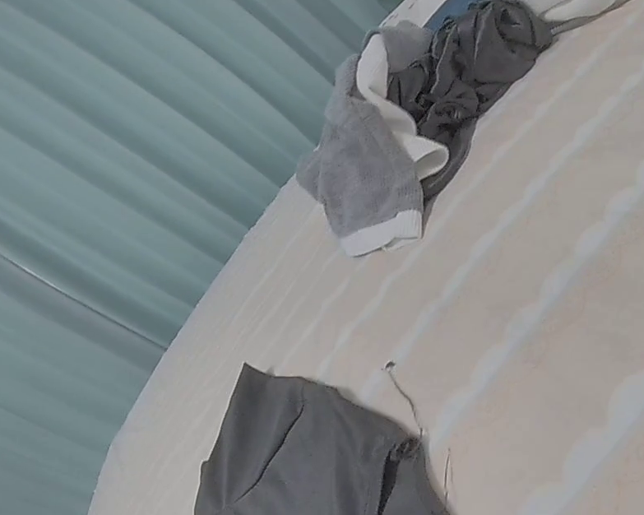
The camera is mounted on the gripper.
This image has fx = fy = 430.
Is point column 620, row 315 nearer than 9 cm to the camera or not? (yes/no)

no

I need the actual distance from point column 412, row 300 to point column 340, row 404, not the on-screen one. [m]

That's roughly 0.090 m.

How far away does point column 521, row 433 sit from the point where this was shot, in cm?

Close to 15.6 cm.

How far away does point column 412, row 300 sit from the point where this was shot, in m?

The camera is 0.302 m from point column 412, row 300.

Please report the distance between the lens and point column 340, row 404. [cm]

Somewhere near 26.7 cm.

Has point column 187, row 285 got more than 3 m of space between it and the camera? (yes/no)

no

